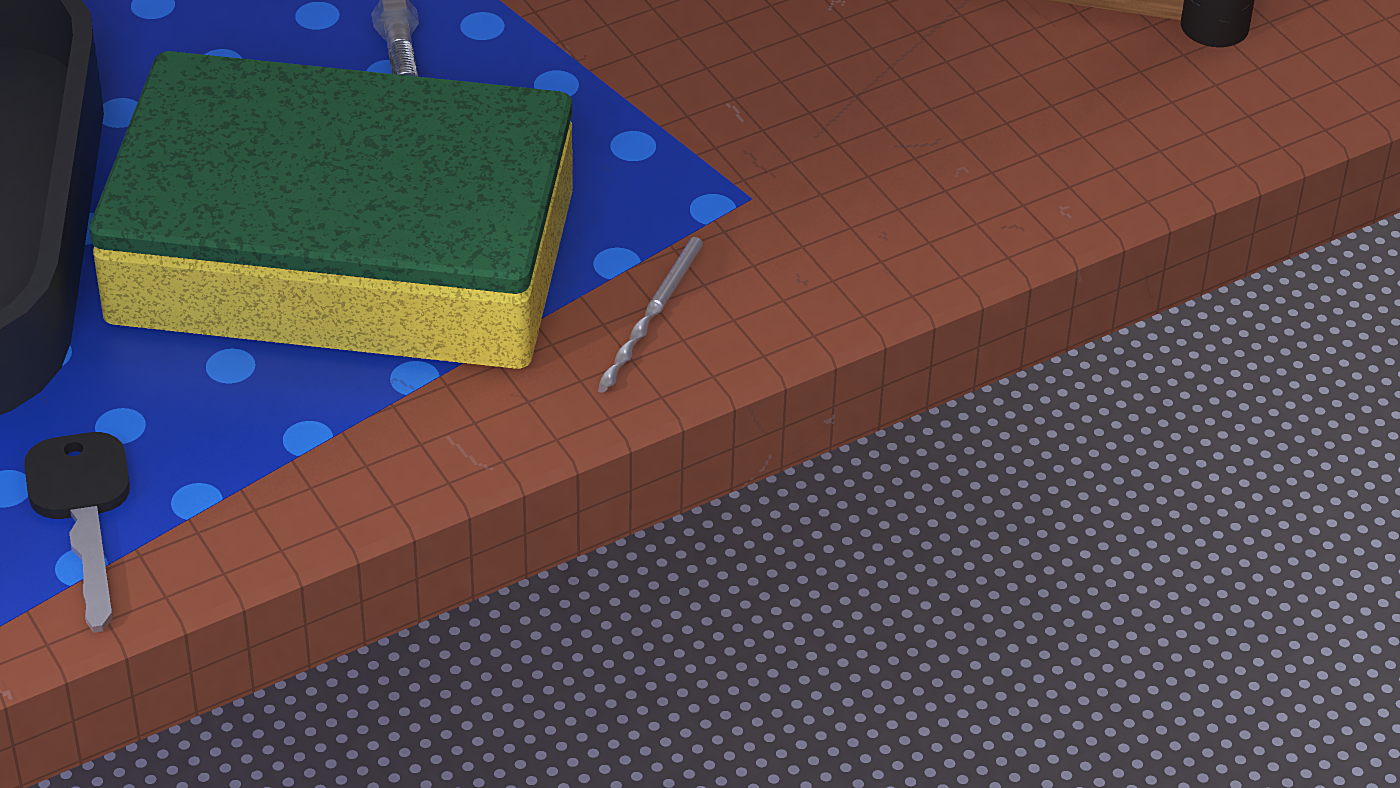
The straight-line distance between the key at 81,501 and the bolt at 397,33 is 15.6 centimetres.
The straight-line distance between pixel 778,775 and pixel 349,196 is 83.6 centimetres.
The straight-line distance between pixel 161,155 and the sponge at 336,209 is 4.2 centimetres.
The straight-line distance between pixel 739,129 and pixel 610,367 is 8.6 centimetres.
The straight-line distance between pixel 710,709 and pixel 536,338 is 83.4 centimetres.
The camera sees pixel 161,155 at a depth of 71.0 centimetres.
